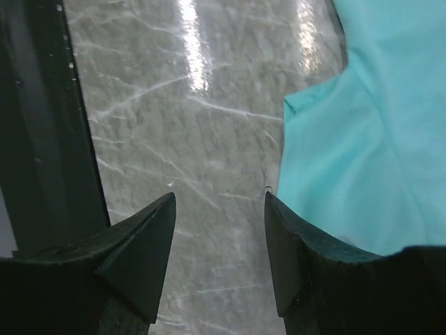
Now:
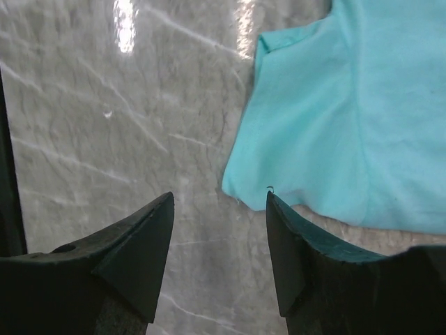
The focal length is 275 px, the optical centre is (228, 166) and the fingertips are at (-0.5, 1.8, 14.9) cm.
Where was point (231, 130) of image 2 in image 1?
[272, 183]
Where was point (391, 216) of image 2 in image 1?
out of view
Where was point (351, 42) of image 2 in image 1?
[374, 87]
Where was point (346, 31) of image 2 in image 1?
[366, 79]
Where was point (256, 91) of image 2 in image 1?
[287, 149]
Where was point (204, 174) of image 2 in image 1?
[254, 224]
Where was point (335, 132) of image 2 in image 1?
[374, 175]
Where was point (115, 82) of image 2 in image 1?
[172, 158]
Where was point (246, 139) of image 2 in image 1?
[286, 190]
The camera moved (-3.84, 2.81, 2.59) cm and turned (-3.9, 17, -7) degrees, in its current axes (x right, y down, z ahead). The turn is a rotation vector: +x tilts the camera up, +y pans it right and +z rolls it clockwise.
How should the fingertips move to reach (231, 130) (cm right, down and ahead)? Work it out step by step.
In image 1: (272, 183)
Lens distortion: small
Corrected for the turn = (272, 183) rotated by (3.9, -17, 7) degrees = (189, 164)
Disparity in x = 189 - 231 = -42 px
Pixels from centre = 189 - 228 = -39 px
Depth = (focal length * move right - pixels from centre * move ahead) / disparity = (275 * (-3.84) - (-39) * 2.59) / (-42) = (-1056 - (-101.01)) / (-42) = -954.99 / (-42) = 22.7 cm
Right of the camera = (x - centre x) * depth / focal length = (231 - 228) * 22.7 / 275 = 0.2 cm
Down from the camera = (y - centre y) * depth / focal length = (130 - 166) * 22.7 / 275 = -3.0 cm
From the fingertips = (right, down, depth) - fingertips = (0.2, -3.0, 22.7) - (-0.5, 1.8, 14.9) = (0.7, -4.8, 7.8) cm
Would the fingertips close on that exact spot? no
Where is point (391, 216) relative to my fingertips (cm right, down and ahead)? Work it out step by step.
In image 1: out of view, so can't triangulate
Estimated depth ~ 23.5 cm
Right of the camera ~ 14.1 cm
Down from the camera ~ 4.3 cm
From the fingertips = (right, down, depth) - fingertips = (14.1, 4.3, 23.5) - (-0.5, 1.8, 14.9) = (14.6, 2.5, 8.6) cm
Would the fingertips close on that exact spot? no
